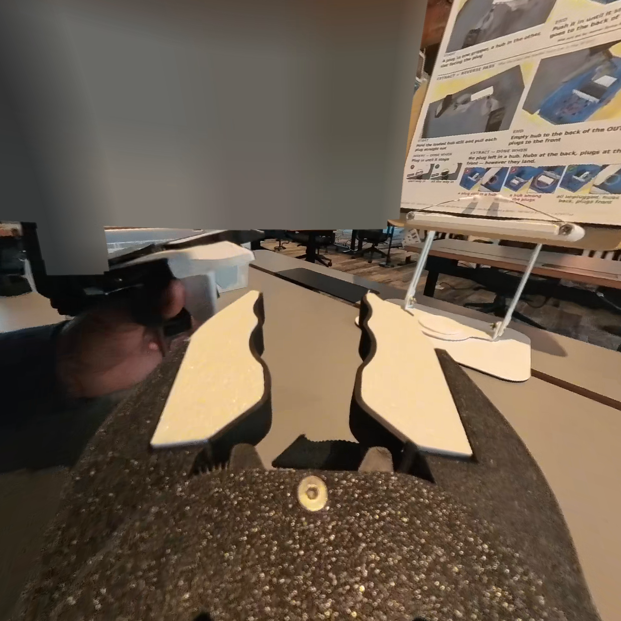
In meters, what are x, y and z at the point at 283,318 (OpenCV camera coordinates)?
(-0.043, 0.013, 0.417)

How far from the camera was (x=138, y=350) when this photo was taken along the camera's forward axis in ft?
0.676

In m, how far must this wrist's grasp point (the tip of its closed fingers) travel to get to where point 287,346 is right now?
0.205

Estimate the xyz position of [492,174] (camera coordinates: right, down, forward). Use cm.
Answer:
(25.2, -19.0, 36.2)

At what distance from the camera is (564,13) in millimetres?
312

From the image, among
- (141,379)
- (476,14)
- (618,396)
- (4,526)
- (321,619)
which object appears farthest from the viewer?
(476,14)

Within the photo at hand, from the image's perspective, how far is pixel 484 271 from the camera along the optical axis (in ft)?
5.040

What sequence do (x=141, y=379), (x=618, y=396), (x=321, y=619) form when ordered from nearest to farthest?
1. (x=321, y=619)
2. (x=141, y=379)
3. (x=618, y=396)

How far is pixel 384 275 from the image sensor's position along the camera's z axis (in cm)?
376.0

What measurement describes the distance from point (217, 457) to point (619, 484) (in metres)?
0.289

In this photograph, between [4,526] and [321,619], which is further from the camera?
[4,526]

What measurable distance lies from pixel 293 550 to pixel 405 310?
1.503ft

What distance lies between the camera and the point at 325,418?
23.1cm

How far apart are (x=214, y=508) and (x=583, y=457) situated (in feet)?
0.969

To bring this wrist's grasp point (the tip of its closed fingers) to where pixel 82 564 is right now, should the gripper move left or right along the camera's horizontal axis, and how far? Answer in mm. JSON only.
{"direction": "left", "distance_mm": 39}

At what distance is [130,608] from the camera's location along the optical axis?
37mm

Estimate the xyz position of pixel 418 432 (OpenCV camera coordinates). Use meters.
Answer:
(0.027, 0.031, 0.065)

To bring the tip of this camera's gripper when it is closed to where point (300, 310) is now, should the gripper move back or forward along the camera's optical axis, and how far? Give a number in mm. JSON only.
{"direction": "forward", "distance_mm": 306}

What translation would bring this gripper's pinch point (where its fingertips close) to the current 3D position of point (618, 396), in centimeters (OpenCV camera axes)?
(32.9, 10.0, 13.4)

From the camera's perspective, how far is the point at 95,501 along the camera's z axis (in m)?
0.051

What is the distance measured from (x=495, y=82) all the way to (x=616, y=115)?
0.493 ft

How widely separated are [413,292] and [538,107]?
11.06 inches

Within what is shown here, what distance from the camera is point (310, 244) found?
2.745 metres

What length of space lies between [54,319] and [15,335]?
219mm

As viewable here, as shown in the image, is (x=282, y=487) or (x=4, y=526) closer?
(x=282, y=487)

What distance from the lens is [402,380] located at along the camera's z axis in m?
0.080

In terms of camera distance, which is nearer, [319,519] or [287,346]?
[319,519]
